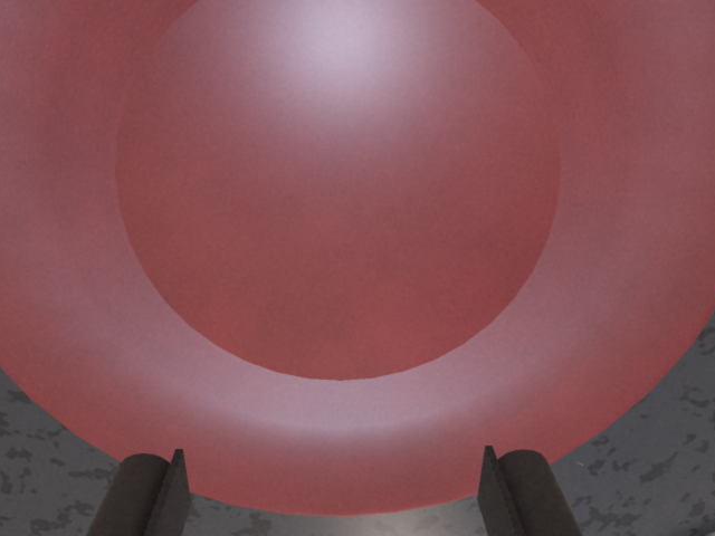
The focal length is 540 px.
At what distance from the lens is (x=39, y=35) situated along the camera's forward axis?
0.497ft

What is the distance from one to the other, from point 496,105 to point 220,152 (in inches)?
3.53

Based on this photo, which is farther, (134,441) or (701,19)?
(134,441)

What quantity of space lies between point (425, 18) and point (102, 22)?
0.306 ft

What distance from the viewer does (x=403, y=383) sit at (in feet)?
0.721

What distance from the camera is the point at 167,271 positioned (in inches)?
7.71

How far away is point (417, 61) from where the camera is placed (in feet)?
0.544

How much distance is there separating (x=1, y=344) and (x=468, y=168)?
17.1cm

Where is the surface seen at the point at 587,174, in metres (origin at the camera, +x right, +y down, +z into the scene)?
(0.076, -0.031, 0.181)

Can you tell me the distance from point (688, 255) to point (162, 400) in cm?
19.5

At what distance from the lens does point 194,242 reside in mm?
191

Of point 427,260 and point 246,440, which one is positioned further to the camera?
point 246,440

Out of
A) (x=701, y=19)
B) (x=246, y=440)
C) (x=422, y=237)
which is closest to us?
(x=701, y=19)

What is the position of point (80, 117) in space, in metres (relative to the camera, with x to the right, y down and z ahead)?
(-0.086, -0.047, 0.167)

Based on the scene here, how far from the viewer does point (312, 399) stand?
0.724ft

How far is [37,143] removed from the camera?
167 mm

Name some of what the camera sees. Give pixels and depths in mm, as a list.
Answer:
- plate (335,220): 188 mm

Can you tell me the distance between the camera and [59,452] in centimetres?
24.0
